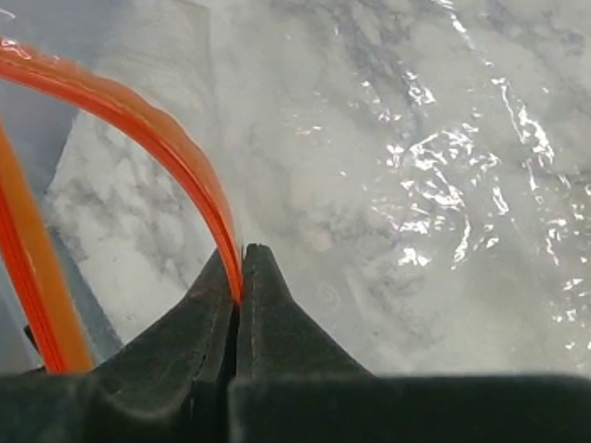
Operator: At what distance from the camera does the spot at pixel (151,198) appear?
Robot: ~539 mm
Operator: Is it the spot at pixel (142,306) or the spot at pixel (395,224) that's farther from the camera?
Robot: The spot at pixel (142,306)
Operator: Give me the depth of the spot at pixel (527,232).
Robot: ~311 mm
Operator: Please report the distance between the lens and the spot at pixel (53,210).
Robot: ~668 mm
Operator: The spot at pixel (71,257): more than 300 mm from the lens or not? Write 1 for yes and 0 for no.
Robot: 1
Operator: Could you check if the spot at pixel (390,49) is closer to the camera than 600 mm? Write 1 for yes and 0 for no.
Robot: 1
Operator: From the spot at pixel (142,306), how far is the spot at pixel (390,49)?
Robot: ~292 mm
